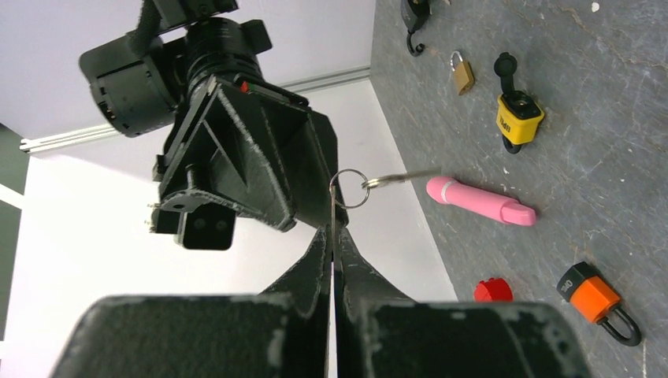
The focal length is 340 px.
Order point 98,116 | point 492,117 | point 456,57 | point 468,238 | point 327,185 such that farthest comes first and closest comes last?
1. point 98,116
2. point 468,238
3. point 456,57
4. point 492,117
5. point 327,185

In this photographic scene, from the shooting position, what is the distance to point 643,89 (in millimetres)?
238

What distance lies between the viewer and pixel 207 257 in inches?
30.40

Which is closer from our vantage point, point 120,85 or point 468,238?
point 120,85

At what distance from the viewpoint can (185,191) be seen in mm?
200

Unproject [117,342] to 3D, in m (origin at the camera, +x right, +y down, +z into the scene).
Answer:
(-0.020, 0.014, 0.031)

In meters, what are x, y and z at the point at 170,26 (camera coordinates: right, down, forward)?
(-0.111, -0.108, 0.222)

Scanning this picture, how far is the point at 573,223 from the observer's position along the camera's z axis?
33.5 cm

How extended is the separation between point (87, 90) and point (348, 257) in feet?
3.128

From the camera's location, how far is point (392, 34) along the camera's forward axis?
686mm

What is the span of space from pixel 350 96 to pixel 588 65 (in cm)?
72.0

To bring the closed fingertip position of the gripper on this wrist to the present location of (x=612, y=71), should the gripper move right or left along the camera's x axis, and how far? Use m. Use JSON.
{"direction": "right", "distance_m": 0.210}

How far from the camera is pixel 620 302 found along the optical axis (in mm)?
301

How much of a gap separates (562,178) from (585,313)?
0.423ft

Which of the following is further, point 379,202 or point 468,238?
point 379,202

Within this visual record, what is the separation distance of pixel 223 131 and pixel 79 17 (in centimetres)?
70.7

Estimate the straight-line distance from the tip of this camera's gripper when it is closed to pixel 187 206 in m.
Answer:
0.122

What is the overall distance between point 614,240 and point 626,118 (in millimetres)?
107

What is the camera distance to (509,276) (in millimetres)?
478

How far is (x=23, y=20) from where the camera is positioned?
634 millimetres

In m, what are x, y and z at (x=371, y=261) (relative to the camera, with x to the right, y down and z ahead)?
(0.070, 0.156, 0.755)

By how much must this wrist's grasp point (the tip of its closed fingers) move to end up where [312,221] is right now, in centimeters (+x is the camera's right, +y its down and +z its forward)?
(-1.2, -0.2, 2.8)

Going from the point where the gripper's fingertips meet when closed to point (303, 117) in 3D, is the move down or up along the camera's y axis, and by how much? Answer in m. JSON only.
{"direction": "up", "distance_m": 0.062}

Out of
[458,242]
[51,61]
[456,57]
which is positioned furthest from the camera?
[51,61]

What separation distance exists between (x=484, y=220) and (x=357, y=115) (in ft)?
1.697

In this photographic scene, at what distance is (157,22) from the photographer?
22.6 centimetres

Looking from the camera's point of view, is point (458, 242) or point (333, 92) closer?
point (458, 242)
